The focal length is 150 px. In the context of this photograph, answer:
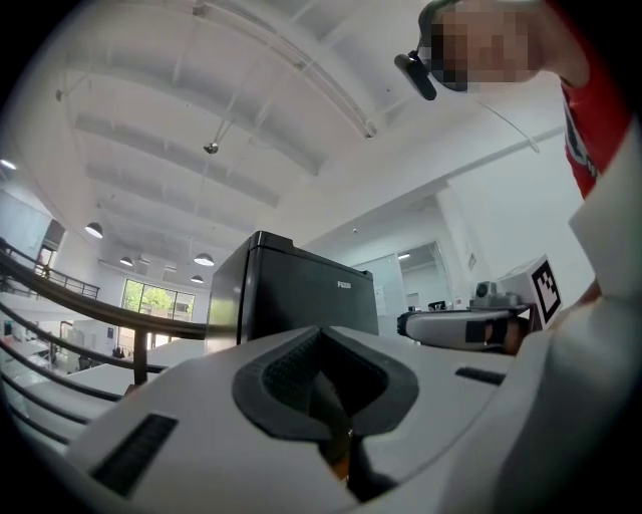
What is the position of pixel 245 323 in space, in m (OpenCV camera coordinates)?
(-0.106, 0.096, 0.191)

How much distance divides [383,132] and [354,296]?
8.599 feet

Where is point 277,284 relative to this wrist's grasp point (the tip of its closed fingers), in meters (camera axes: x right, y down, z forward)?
(-0.075, -0.009, 0.118)

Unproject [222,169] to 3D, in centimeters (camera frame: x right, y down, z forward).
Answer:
(-213.8, -189.7, 268.8)

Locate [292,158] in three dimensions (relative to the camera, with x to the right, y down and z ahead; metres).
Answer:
(-0.509, -1.777, 2.437)

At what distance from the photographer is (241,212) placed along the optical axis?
13.073 feet

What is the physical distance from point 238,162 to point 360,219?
8.908ft

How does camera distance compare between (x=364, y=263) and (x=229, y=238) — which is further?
(x=229, y=238)

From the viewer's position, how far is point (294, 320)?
231mm

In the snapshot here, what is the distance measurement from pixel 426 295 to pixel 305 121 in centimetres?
611.0

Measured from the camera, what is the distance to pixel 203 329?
0.54 metres

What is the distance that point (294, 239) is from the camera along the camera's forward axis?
8.938 feet

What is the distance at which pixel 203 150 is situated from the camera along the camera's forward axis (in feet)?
7.14

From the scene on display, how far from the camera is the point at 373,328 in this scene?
42.4cm

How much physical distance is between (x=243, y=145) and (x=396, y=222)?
3.84 m

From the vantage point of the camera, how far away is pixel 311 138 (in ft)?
7.36

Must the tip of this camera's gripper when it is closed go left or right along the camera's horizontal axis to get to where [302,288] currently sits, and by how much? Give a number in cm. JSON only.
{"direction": "left", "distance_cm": 4.0}

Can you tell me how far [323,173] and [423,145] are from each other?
1775 millimetres

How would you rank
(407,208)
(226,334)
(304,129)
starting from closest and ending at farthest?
(226,334)
(304,129)
(407,208)

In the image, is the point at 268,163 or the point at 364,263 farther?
the point at 364,263

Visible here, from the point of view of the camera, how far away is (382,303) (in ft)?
11.03

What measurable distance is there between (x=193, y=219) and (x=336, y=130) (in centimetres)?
454.4

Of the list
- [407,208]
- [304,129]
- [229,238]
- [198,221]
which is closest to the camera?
[304,129]

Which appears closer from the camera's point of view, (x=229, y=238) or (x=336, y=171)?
(x=336, y=171)

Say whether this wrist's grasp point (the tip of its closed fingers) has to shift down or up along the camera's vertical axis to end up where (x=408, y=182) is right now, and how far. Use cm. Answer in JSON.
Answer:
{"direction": "up", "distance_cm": 85.9}

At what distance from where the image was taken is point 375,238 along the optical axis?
3.94 meters

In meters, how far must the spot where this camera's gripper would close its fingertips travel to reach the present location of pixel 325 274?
0.21
